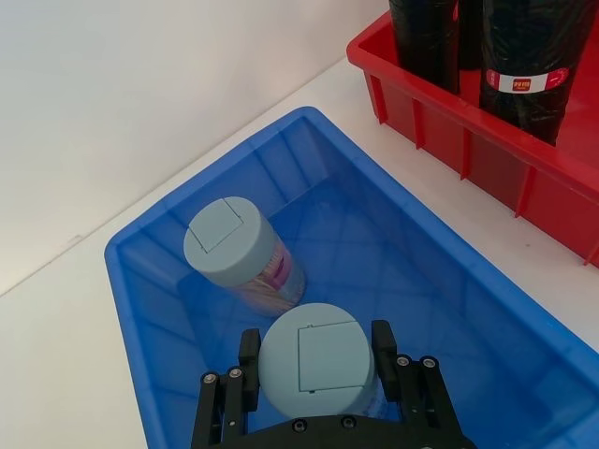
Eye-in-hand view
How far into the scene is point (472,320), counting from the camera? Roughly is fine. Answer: That's 0.20 meters.
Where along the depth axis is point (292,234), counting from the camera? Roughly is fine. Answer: Its depth is about 0.29 meters.
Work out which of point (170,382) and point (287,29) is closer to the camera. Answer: Going with point (170,382).
